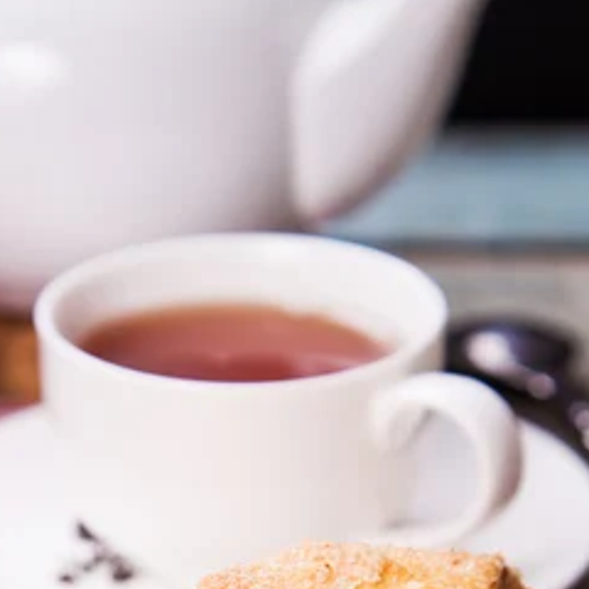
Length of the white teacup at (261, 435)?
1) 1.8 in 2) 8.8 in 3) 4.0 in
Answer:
3
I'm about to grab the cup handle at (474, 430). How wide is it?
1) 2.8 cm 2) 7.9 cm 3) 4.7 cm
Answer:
1
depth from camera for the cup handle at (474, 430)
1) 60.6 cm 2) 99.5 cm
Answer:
1
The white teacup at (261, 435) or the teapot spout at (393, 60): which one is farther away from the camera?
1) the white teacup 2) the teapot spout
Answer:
2
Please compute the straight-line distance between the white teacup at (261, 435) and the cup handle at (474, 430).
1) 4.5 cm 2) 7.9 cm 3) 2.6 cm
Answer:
1
